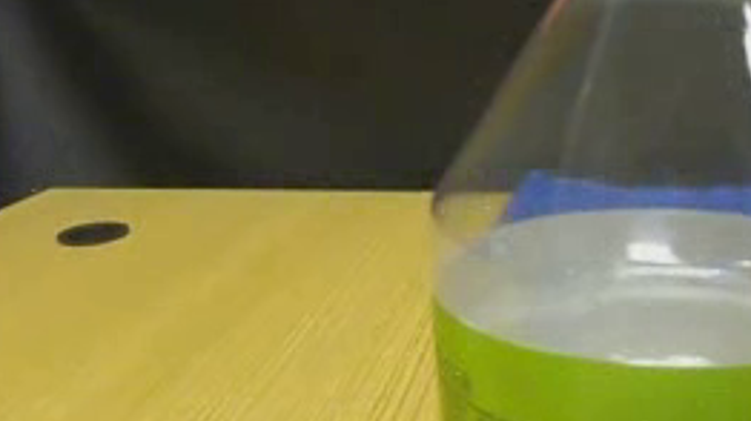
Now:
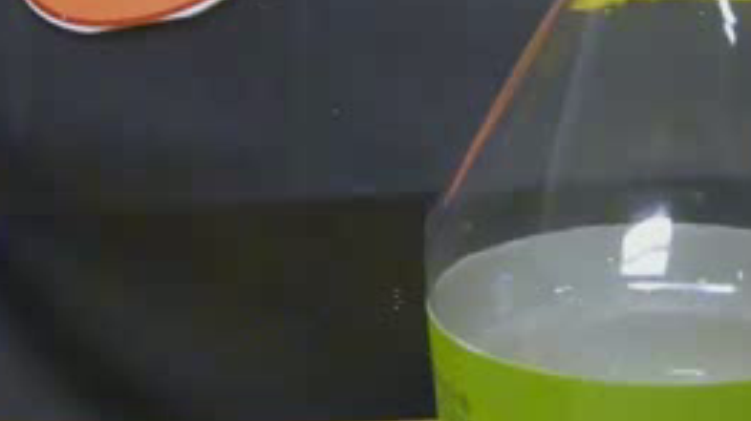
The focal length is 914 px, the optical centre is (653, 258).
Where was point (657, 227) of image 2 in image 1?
moved
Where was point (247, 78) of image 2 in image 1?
out of view
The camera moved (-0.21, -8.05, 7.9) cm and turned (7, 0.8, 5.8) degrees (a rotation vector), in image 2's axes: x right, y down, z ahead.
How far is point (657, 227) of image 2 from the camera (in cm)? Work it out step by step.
Match in image 1: it moved, so can't triangulate
Depth by eye ≈ 9.5 cm
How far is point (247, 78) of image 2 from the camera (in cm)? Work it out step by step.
Match in image 1: out of view, so can't triangulate
Depth by eye ≈ 55.8 cm
